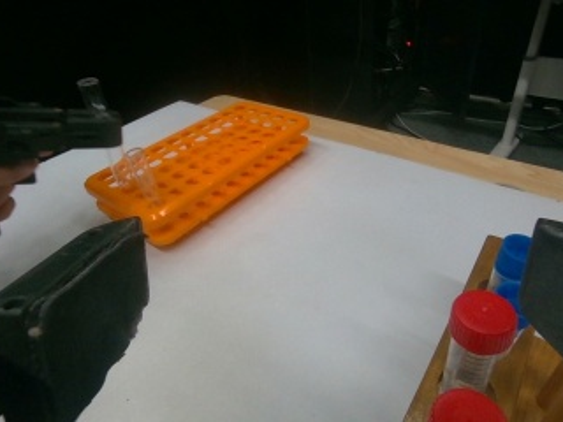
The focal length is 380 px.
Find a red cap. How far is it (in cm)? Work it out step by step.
Location: (484, 313)
Edges: (482, 291), (482, 354)
Size in the image = 354 - 291 = 63 px
Physical size ≈ 2.1 cm
Distance from the camera = focal length × physical size / size in the image = 380 × 2.1 / 63 = 12.7 cm
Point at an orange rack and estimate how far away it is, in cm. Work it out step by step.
Location: (212, 160)
Edges: (113, 218), (307, 121)
Size in the image = √((307 - 113)² + (218 - 121)²) = 217 px
Physical size ≈ 24.3 cm
Distance from the camera = focal length × physical size / size in the image = 380 × 24.3 / 217 = 42.6 cm
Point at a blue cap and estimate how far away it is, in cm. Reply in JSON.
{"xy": [514, 247], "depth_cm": 16.3}
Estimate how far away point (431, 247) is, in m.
0.343
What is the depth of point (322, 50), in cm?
160.2
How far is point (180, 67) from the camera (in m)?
1.401
